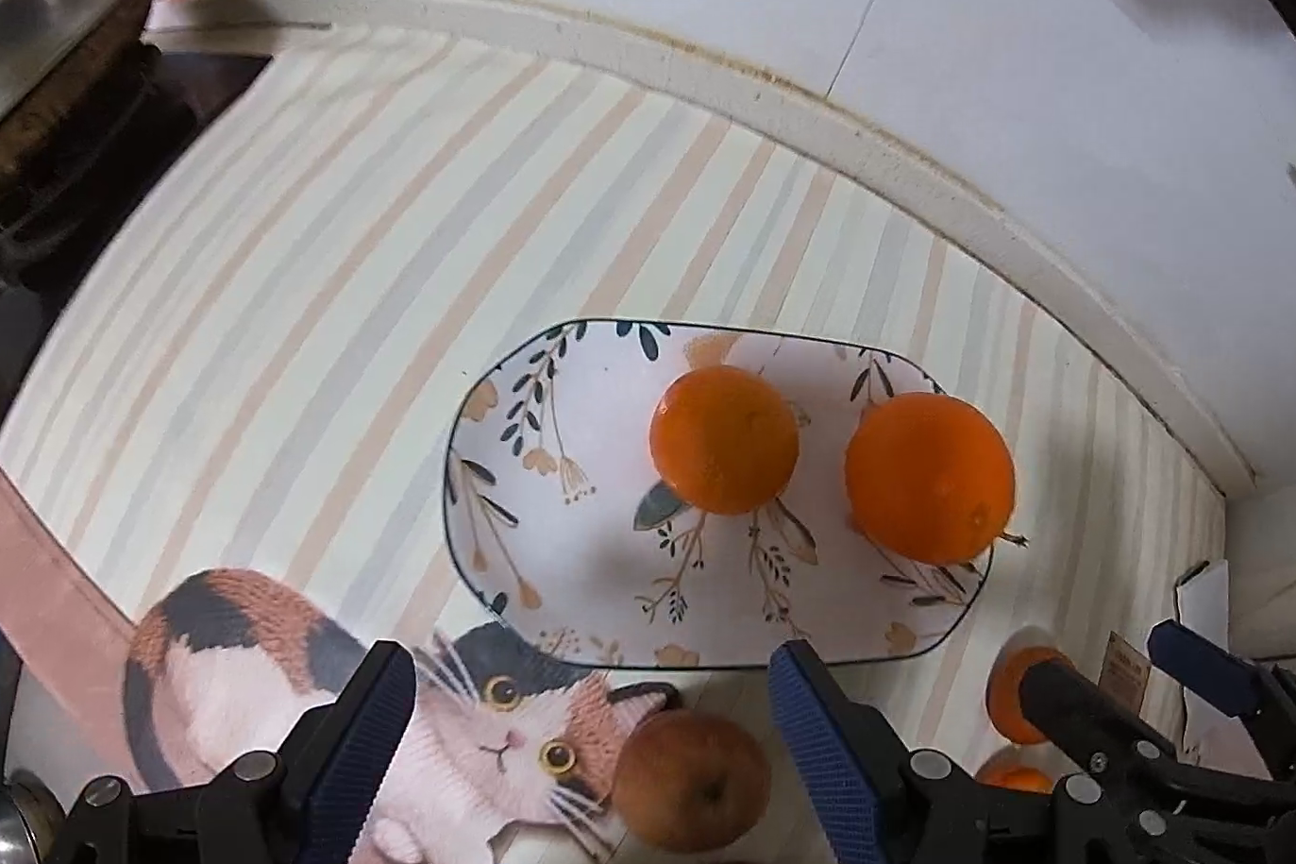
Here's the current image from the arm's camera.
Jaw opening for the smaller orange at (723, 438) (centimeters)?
6.5
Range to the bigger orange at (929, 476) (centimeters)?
21.1
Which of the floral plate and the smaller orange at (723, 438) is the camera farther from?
floral plate
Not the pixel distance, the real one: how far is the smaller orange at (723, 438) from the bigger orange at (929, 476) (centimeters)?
9.0
